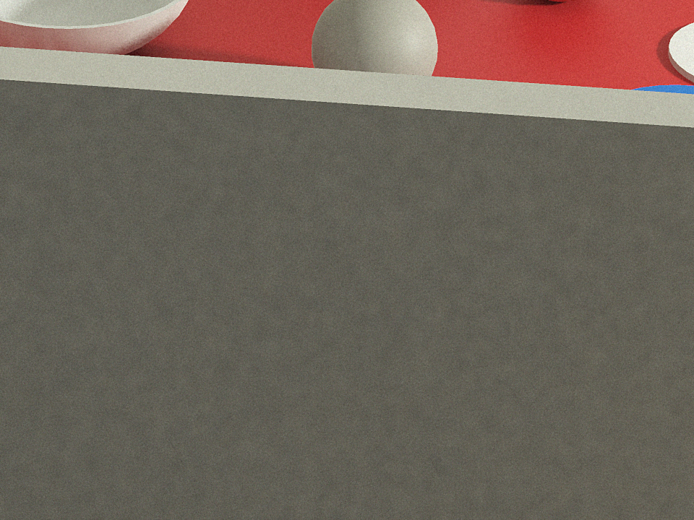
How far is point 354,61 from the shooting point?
110.9 cm

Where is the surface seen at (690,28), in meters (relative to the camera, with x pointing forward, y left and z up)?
(1.239, -0.197, 0.133)

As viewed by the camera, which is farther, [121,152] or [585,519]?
[585,519]

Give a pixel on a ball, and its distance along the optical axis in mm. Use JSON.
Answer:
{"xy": [375, 37], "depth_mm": 1106}

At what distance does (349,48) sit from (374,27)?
0.017 m

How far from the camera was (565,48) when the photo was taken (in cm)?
122.1

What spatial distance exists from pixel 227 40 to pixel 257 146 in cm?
60.3

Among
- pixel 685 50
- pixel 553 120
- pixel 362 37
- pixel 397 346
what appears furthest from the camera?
pixel 685 50

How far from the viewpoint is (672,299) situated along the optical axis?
0.636 m

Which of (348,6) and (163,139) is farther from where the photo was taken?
(348,6)

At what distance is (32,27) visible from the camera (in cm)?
113.2

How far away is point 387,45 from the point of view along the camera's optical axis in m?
1.106

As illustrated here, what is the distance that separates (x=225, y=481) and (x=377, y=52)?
458 millimetres

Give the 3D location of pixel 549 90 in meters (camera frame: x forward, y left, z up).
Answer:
(0.621, -0.058, 0.049)

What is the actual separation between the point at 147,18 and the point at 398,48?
0.139 meters

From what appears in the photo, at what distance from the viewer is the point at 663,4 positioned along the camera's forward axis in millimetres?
1273

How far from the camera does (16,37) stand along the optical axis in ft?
3.748

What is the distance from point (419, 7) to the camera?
44.34 inches
